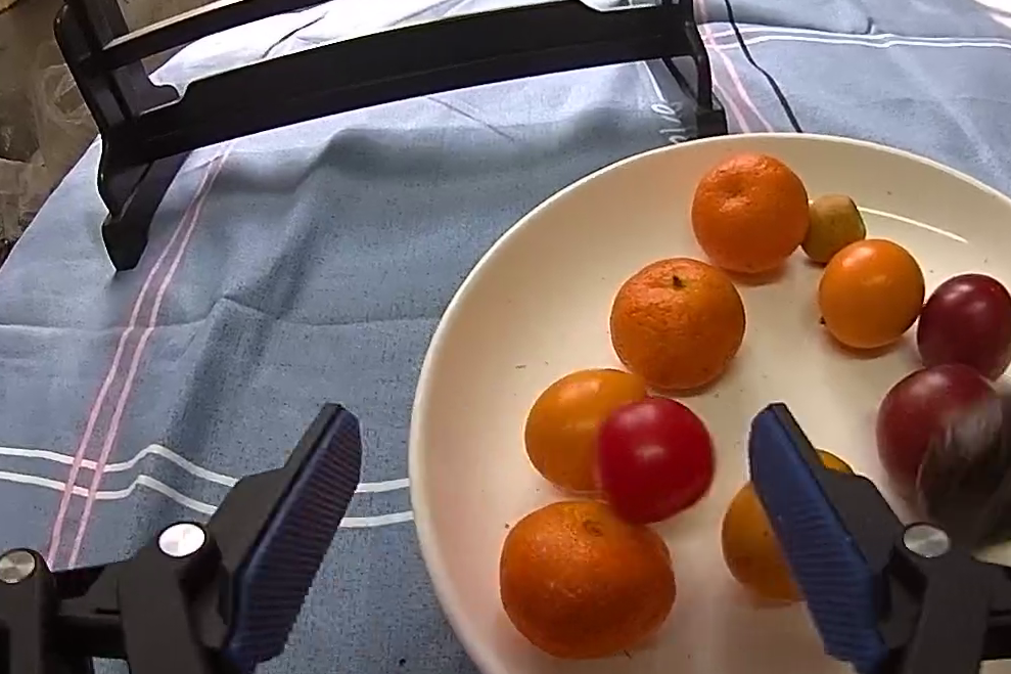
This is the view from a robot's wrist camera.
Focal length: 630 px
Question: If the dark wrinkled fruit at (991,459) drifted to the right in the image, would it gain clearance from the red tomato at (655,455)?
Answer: yes

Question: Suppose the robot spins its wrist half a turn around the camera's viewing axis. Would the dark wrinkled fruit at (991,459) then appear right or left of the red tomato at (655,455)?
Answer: left

